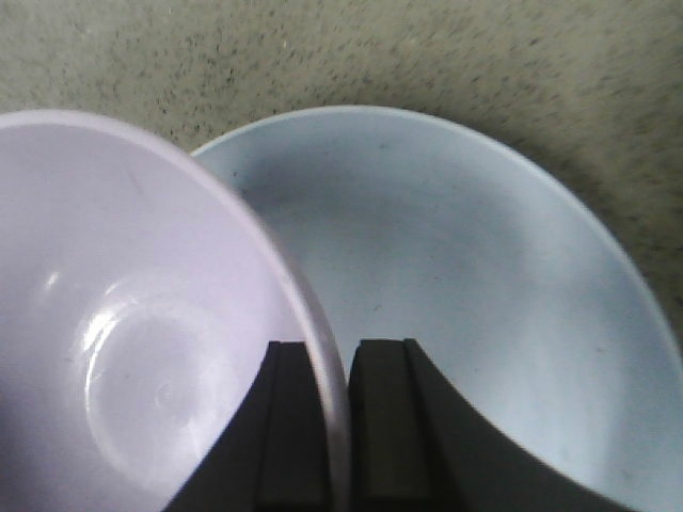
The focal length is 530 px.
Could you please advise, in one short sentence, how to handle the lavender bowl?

Grip it gently by the rim and keep it level so it doesn't tip or slip.

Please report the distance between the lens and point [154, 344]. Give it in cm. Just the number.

15.7

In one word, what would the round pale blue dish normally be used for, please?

Serving

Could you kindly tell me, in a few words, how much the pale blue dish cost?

The photo can't tell that.

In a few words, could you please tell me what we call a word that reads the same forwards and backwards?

A palindrome.

